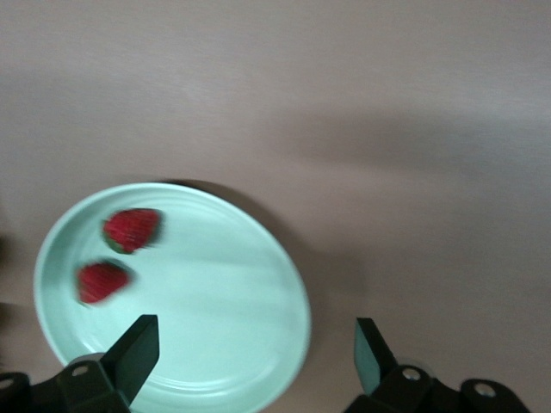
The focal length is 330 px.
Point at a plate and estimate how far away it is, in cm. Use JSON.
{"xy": [222, 287], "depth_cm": 24.9}
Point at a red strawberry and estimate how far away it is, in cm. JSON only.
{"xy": [100, 279], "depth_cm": 23.6}
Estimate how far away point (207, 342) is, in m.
0.263
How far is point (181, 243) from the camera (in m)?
0.243
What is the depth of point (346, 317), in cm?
25.4
